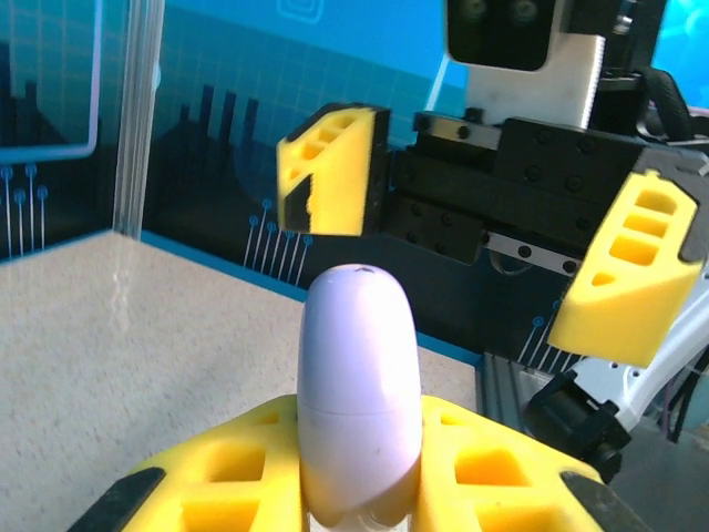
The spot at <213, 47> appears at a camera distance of 0.723 m.
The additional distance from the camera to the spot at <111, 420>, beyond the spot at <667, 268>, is 0.318 m.
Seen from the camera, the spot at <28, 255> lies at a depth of 0.656 m.
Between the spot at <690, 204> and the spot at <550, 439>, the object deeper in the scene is the spot at <550, 439>.
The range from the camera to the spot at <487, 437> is 0.070 m.
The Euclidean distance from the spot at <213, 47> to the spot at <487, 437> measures 0.807 m.
